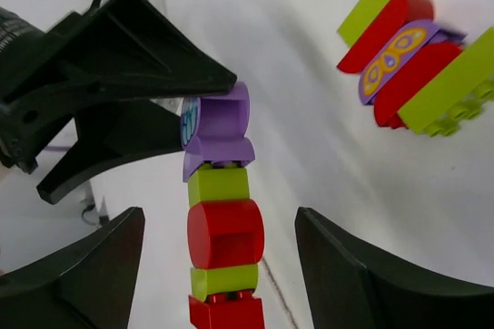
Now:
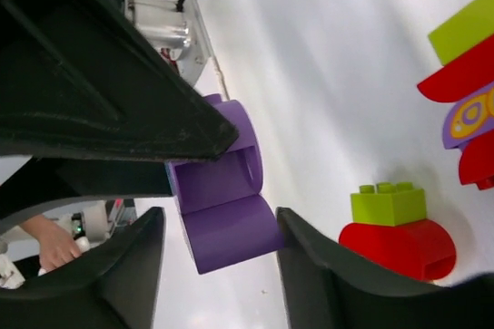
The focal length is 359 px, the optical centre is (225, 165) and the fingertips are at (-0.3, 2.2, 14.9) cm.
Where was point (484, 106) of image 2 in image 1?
[379, 67]
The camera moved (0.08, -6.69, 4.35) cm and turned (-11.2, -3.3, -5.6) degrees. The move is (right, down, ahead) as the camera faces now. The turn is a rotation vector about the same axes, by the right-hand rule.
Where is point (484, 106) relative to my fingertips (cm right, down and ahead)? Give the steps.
In image 1: (379, 67)
Lens distortion: small
With the camera's turn undone = (379, 67) rotated by (11.2, 3.3, 5.6) degrees = (430, 1)
Parallax in y = 1 − 106 = -105 px
Pixels from centre = 1 − 165 = -164 px
Depth = (focal length × move down − pixels from centre × move ahead) / parallax = (359 × (-6.69) − (-164) × 4.35) / (-105) = (-2401.71 − (-713.4)) / (-105) = -1688.31 / (-105) = 16.1 cm
Right of the camera ≈ 11.8 cm
Down from the camera ≈ -2.7 cm
From the fingertips = (right, down, depth) − fingertips = (11.8, -2.7, 16.1) − (-0.3, 2.2, 14.9) = (12.1, -4.9, 1.2) cm
Would the fingertips close on that exact spot? no
